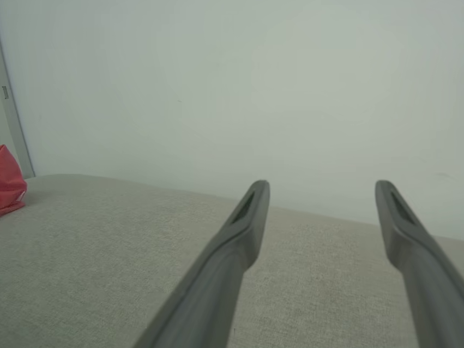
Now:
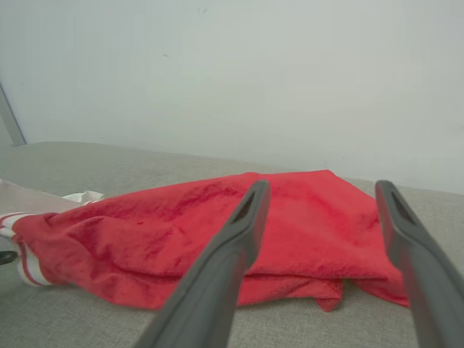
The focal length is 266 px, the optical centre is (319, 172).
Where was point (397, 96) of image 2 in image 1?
[388, 147]
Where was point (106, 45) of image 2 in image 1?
[126, 88]
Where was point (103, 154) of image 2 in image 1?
[117, 189]
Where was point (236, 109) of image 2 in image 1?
[242, 151]
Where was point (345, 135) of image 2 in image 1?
[341, 178]
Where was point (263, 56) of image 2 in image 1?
[269, 107]
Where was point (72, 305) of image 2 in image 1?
[101, 330]
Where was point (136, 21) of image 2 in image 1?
[157, 70]
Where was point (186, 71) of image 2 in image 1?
[199, 116]
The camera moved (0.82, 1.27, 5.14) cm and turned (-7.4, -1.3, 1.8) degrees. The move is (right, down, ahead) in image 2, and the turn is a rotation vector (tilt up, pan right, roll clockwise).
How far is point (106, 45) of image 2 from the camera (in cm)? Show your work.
In image 1: (126, 88)
Lens distortion: too large to triangulate
Depth ≈ 59.9 cm
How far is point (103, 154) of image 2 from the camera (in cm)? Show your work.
In image 1: (117, 189)
Lens distortion: too large to triangulate
Depth ≈ 47.6 cm
